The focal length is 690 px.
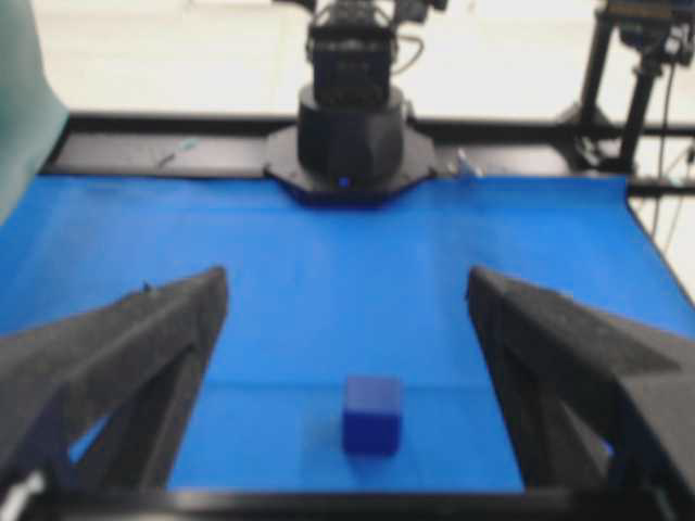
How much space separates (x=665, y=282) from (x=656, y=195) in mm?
166

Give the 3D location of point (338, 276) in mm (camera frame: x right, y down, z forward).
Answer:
(3, 18, 634)

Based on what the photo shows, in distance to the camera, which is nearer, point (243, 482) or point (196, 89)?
point (243, 482)

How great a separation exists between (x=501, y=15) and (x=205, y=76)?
1.437 m

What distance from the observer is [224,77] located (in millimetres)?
2813

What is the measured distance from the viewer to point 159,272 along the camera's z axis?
2.083ft

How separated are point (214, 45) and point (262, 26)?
366 mm

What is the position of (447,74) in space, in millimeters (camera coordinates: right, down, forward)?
(420, -678, 2578)

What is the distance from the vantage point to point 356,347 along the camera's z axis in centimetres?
55.4

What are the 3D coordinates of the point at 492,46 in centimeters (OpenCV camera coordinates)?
(65.4, -87.5, 287.4)

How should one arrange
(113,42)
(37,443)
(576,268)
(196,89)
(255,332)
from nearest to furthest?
1. (37,443)
2. (255,332)
3. (576,268)
4. (196,89)
5. (113,42)

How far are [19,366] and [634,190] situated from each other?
0.766m

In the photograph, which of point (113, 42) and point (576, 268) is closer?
point (576, 268)

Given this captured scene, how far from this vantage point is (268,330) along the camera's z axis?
569 mm

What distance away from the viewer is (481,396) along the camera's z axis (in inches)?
20.03

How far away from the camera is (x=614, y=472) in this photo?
8.8 centimetres

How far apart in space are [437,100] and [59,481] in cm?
235.6

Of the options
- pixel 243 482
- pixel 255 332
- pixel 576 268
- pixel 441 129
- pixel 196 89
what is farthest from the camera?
pixel 196 89

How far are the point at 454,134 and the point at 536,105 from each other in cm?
157.7

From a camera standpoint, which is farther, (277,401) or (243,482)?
(277,401)

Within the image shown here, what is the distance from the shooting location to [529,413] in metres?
0.131

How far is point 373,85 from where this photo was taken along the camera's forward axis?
72.3cm

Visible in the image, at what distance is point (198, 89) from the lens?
106.45 inches
